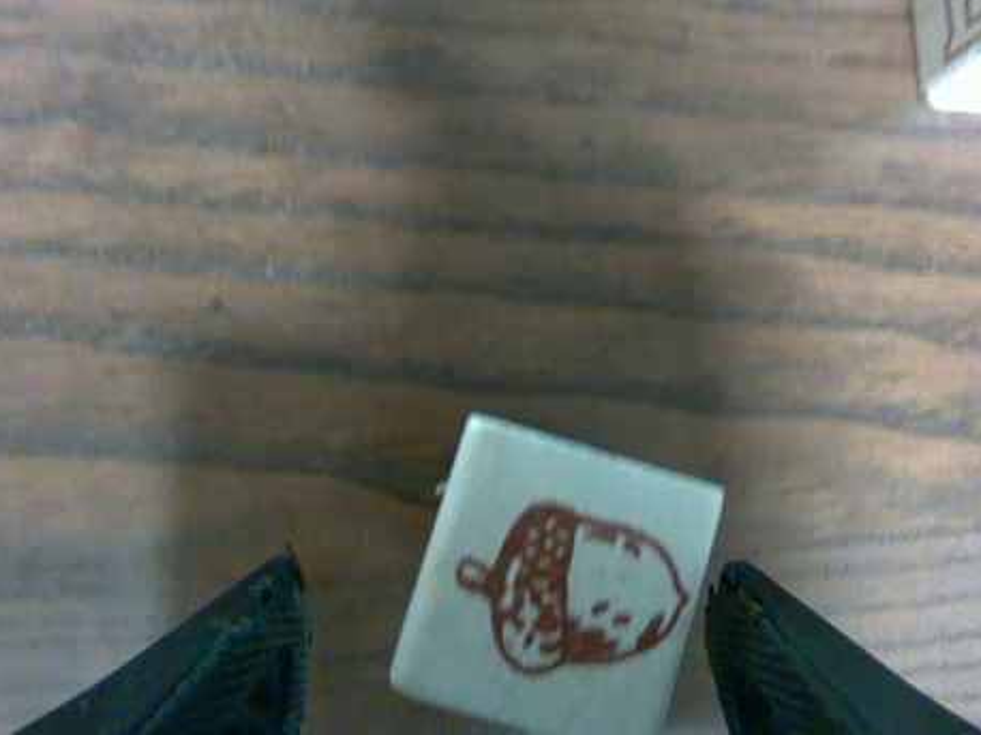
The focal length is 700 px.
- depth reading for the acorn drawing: 77 millimetres
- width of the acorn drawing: 20 millimetres
